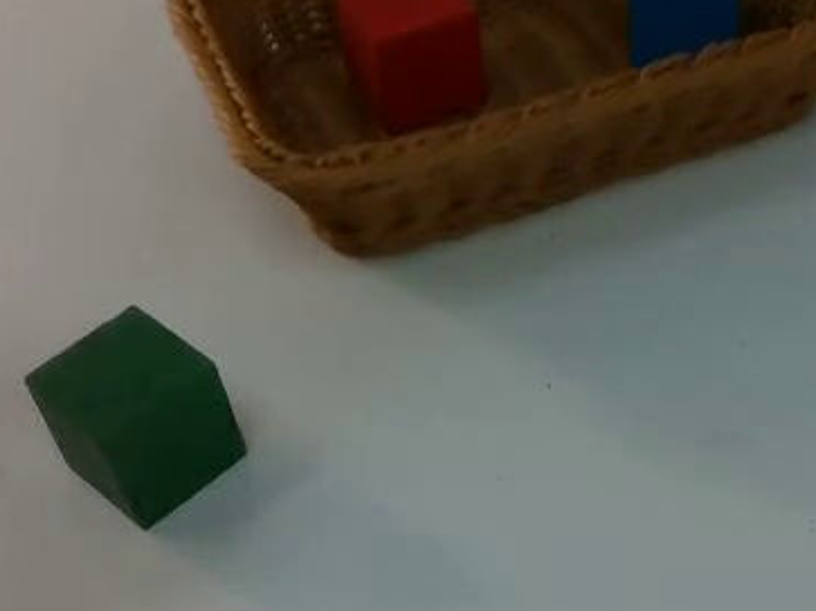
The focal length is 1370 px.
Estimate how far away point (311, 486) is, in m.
0.511
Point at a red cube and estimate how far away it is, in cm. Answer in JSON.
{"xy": [410, 28], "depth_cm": 59.4}
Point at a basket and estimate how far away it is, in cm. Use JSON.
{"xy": [574, 122], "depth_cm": 54.9}
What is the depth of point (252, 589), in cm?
48.1
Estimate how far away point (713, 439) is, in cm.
51.6
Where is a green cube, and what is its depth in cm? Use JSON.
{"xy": [133, 405], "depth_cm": 47.4}
